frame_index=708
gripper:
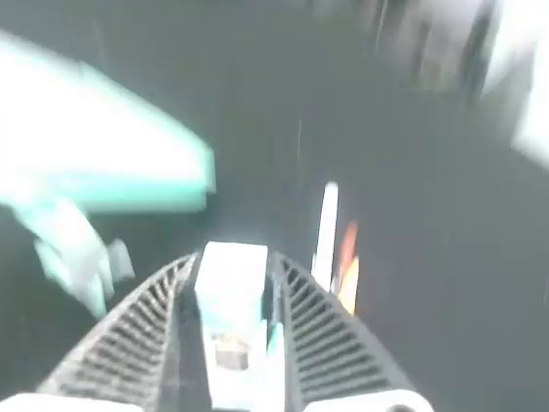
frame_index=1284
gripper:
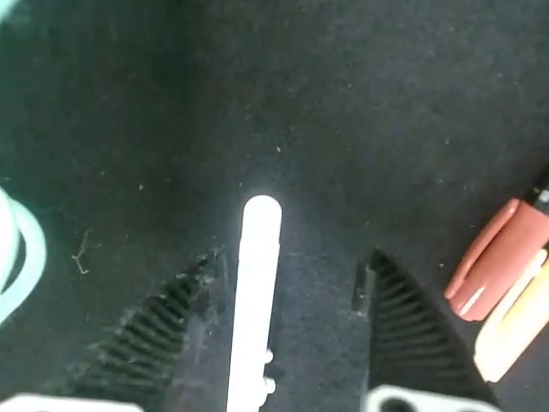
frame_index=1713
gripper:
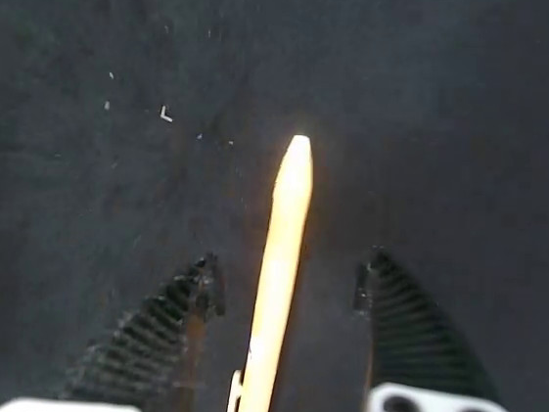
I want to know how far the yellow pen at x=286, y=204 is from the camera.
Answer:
around 139 mm
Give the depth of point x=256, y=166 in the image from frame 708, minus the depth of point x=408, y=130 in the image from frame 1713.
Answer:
250 mm
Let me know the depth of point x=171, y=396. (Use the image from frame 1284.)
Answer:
around 86 mm
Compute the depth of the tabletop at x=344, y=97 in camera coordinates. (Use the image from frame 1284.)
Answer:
around 125 mm
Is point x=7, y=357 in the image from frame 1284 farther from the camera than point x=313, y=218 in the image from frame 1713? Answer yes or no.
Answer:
yes
